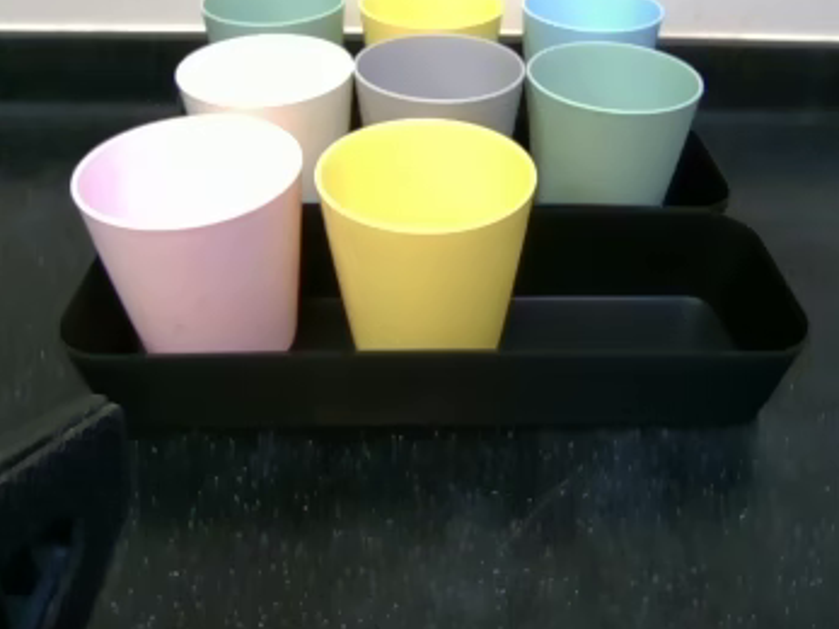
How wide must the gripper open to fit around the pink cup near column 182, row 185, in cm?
6.6 cm

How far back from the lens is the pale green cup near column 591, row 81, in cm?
36.6 cm

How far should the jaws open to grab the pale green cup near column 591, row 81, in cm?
6.4 cm

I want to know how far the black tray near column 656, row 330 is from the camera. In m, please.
0.328 m

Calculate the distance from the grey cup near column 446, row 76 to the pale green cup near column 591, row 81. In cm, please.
6.9 cm

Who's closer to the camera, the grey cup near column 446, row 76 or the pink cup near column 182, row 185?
the pink cup

